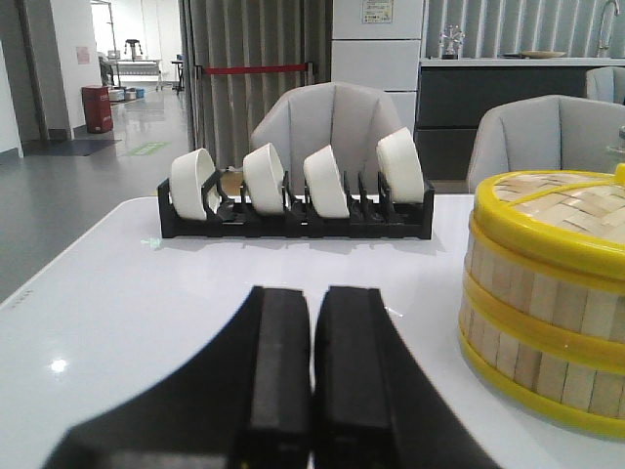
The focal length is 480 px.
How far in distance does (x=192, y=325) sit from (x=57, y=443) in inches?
6.98

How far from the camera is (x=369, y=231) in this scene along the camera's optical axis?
2.334 ft

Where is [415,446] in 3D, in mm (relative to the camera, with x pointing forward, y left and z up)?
(70, -15, -34)

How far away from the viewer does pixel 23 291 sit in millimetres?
561

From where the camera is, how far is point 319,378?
88 millimetres

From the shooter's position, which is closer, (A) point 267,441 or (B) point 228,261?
(A) point 267,441

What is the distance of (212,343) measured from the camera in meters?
0.090

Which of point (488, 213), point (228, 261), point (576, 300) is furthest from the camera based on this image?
point (228, 261)

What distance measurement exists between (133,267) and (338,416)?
600 mm

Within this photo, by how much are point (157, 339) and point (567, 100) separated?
1047 mm

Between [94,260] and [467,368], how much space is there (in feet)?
1.596

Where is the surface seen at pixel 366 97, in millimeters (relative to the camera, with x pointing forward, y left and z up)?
(1534, -171, 369)

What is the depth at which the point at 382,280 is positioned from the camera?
58.7cm

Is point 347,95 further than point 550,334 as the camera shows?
Yes

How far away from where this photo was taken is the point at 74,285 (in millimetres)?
574

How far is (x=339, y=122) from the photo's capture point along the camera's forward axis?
1574 millimetres

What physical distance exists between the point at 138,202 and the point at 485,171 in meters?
0.702

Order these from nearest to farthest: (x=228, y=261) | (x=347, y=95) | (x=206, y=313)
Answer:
1. (x=206, y=313)
2. (x=228, y=261)
3. (x=347, y=95)

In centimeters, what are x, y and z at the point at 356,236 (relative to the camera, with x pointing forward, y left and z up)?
(71.5, -6.5, -3.6)

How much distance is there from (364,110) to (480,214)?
116.9cm

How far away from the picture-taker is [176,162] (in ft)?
2.375

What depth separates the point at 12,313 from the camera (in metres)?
0.515

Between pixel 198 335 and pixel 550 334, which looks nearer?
pixel 550 334
